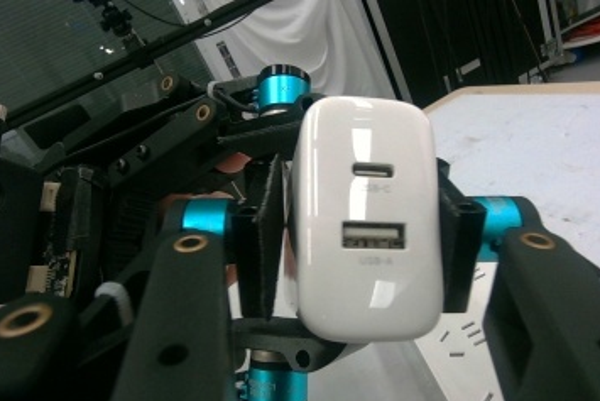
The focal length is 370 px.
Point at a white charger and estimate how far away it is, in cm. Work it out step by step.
Location: (365, 188)
Endpoints: (358, 99), (371, 340)
Size in pixels = sqrt((371 - 358)^2 + (340 - 99)^2) = 241 px
Real size ≈ 5.0 cm
Distance = focal length * real size / size in pixels = 370 * 5.0 / 241 = 7.7 cm
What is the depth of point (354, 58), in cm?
169.0
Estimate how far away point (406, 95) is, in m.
1.86
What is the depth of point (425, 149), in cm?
7.9
